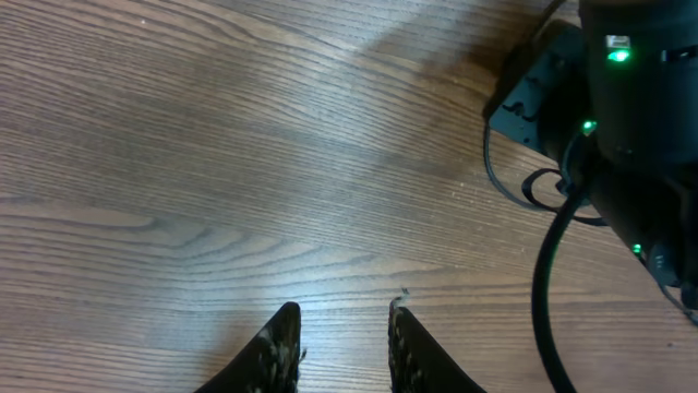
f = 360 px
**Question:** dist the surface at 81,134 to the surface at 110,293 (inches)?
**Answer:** 5.0

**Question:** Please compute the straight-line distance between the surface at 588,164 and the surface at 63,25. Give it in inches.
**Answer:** 12.9

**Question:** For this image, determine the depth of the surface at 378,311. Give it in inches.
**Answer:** 13.2

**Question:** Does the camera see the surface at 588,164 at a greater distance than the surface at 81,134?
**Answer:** nope

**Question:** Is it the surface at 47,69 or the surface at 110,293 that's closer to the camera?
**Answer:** surface at 47,69

